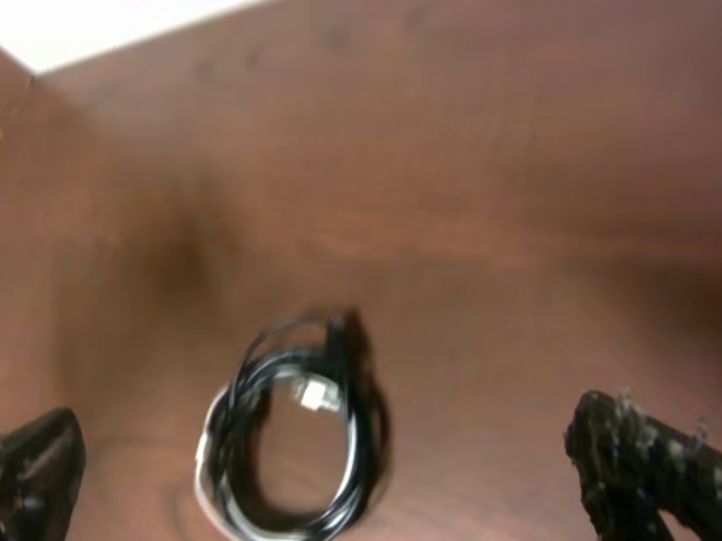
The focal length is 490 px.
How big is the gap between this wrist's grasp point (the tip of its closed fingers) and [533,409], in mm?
233

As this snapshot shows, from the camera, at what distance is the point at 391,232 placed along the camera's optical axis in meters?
0.38

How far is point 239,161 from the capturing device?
0.50 m

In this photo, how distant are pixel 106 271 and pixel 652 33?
54.5 centimetres

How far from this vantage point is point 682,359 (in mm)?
276

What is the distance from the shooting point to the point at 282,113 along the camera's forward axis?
497mm

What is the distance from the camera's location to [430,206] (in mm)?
379

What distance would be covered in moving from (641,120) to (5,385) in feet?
2.20

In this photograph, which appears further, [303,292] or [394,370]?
[303,292]

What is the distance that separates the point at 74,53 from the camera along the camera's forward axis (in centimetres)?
78.8

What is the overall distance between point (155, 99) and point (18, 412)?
0.42m

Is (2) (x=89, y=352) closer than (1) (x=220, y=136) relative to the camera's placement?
Yes

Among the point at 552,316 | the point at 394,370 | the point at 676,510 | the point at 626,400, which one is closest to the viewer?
the point at 676,510

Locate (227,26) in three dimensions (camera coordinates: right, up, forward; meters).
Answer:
(-0.173, 0.317, 0.614)

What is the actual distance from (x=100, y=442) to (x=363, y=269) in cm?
29.5

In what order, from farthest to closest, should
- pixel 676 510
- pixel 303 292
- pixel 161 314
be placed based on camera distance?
pixel 161 314, pixel 303 292, pixel 676 510

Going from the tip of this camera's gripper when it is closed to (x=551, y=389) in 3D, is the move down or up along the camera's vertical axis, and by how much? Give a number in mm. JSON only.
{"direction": "down", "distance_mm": 35}

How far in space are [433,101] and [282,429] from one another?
11.52 inches

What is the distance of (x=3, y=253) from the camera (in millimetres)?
654

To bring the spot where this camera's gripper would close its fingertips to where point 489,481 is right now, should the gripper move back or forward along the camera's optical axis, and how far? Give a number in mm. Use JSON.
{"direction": "forward", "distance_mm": 195}

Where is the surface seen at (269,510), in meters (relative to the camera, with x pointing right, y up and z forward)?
(-0.064, -0.168, 0.337)

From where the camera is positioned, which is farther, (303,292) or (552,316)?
(303,292)

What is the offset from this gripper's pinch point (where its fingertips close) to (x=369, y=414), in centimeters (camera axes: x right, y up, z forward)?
(1.5, -6.3, 24.0)

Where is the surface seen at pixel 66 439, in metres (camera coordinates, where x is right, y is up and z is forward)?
(-0.055, -0.032, 0.086)

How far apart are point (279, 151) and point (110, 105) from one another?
1.214 feet

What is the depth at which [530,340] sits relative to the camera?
1.022 feet

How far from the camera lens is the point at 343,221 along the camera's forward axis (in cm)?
40.8
